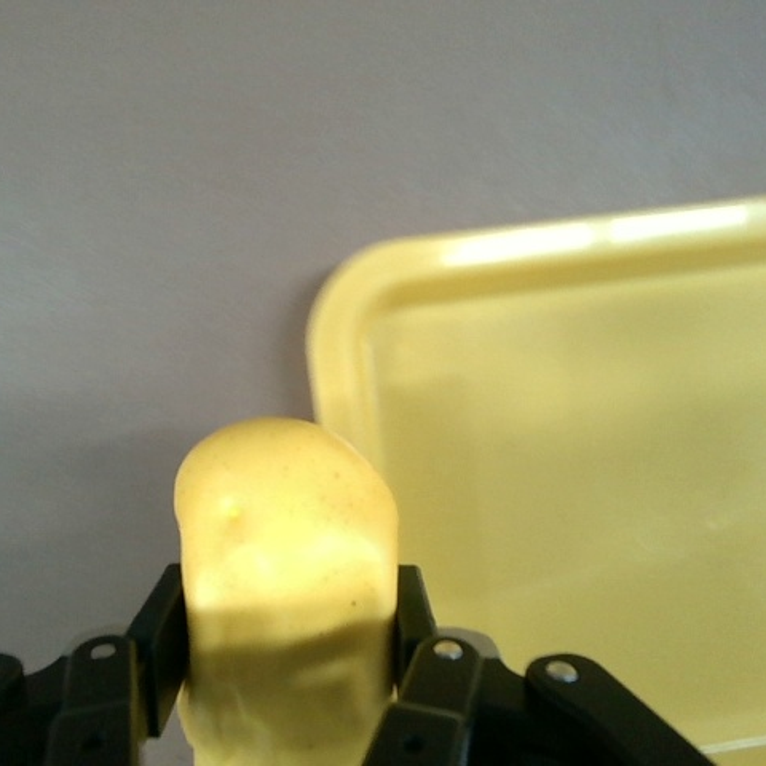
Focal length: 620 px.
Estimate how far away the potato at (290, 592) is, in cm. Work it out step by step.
Actual size ~ 4.4 cm
Opposite edges: (185, 592), (394, 592)
Size in the image = 394 - 185 = 209 px
Distance = focal length * actual size / size in the image = 620 * 4.4 / 209 = 13.1 cm
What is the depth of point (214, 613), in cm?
12.7
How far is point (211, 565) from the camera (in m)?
0.127
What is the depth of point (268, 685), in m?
0.129
